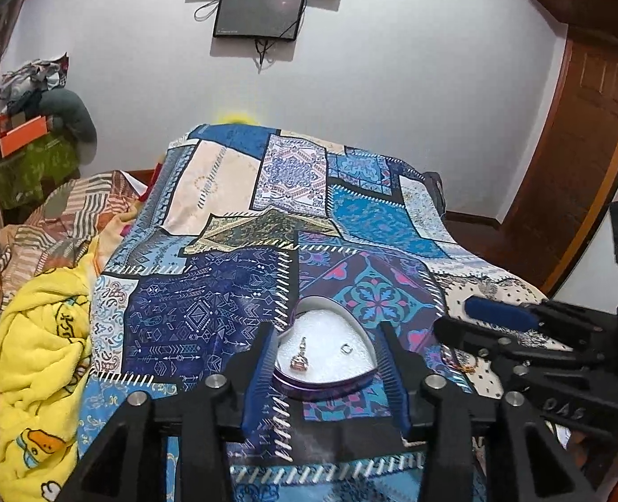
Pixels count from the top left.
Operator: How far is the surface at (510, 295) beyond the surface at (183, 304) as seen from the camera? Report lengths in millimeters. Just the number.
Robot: 76
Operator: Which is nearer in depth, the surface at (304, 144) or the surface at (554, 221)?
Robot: surface at (304, 144)
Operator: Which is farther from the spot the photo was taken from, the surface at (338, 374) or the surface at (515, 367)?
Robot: surface at (338, 374)
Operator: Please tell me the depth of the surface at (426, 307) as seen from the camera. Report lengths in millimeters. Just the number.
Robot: 313
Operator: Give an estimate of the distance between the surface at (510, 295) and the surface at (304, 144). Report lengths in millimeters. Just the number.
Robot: 633
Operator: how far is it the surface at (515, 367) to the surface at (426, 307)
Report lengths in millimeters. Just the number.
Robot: 235
